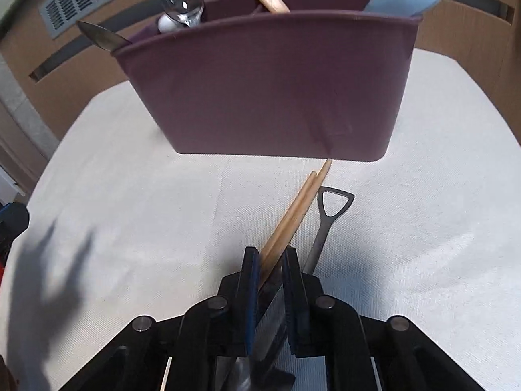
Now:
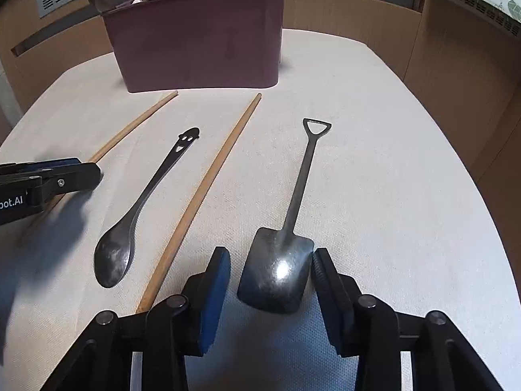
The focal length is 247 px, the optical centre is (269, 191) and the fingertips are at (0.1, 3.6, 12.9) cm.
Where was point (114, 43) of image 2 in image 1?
[139, 91]
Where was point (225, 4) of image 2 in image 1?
[315, 39]
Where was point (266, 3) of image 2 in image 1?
[389, 42]
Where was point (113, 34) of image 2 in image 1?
[134, 79]
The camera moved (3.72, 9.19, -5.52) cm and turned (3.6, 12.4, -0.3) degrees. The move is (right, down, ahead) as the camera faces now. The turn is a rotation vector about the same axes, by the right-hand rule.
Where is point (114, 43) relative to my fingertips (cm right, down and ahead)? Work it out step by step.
Match in image 1: (139, 91)
Lens distortion: too large to triangulate
Depth ≈ 18.4 cm
Right of the camera ≈ -16.0 cm
Down from the camera ≈ -15.4 cm
From the fingertips = (right, down, depth) - fingertips = (-16.0, -15.4, 18.4) - (0.1, 3.6, 12.9) = (-16.1, -19.0, 5.5) cm
Is that point where the fingertips would close? no
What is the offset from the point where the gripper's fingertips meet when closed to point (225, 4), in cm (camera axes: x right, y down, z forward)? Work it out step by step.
Match in image 1: (315, 39)
Lens distortion: too large to triangulate
Depth ≈ 16.0 cm
Right of the camera ≈ -3.6 cm
Down from the camera ≈ -15.6 cm
From the fingertips = (right, down, depth) - fingertips = (-3.6, -15.6, 16.0) - (0.1, 3.6, 12.9) = (-3.7, -19.2, 3.1) cm
Is that point where the fingertips would close? no
